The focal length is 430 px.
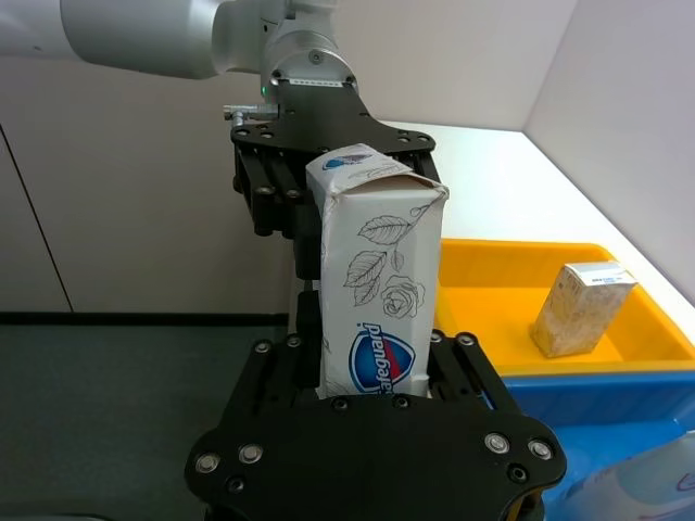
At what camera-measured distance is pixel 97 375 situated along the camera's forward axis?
108.6 cm

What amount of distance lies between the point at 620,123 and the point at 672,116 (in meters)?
0.092

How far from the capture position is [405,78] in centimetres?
86.6

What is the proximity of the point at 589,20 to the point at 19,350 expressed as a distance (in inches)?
59.40

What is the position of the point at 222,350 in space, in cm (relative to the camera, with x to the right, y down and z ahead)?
(-34.8, 25.0, 116.8)

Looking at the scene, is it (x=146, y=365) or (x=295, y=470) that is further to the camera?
(x=146, y=365)

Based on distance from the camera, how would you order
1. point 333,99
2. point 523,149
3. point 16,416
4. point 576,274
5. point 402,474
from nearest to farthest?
point 402,474, point 333,99, point 576,274, point 523,149, point 16,416

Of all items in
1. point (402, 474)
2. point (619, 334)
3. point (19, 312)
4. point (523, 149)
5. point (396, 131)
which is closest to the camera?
point (402, 474)

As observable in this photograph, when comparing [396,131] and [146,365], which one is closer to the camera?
[396,131]

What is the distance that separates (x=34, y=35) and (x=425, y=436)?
1.339 ft

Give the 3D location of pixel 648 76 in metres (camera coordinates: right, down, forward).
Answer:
(0.447, -0.273, 0.631)

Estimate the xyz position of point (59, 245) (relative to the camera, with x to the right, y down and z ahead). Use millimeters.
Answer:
(-695, -32, 1014)

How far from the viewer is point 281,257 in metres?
1.111

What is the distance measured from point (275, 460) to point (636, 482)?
0.765 ft

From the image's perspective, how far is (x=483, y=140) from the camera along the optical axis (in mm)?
901

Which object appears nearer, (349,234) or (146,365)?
(349,234)

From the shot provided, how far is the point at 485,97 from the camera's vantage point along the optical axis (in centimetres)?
90.4

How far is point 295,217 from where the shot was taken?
0.529 ft

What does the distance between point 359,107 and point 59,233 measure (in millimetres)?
1028

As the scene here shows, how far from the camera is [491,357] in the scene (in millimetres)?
447

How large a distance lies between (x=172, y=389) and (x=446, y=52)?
100.3cm

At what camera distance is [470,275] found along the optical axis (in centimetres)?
50.5

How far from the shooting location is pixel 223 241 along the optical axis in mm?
1059
